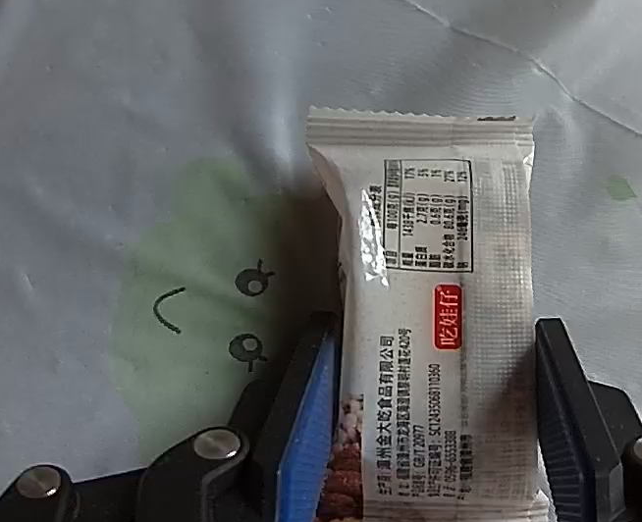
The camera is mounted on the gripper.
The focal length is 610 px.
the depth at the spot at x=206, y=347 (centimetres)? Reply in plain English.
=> The estimated depth of the spot at x=206, y=347 from the camera is 12 centimetres.
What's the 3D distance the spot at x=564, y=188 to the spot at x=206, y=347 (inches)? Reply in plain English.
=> distance from the spot at x=564, y=188 to the spot at x=206, y=347 is roughly 4 inches
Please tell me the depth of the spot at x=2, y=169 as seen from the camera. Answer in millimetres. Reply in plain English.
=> The spot at x=2, y=169 has a depth from the camera of 129 millimetres.
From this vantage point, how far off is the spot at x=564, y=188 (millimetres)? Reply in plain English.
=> Looking through the camera, the spot at x=564, y=188 is about 139 millimetres away.
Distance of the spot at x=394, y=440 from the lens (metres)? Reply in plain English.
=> The camera sees the spot at x=394, y=440 at a depth of 0.11 metres.
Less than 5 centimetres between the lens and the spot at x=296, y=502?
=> no
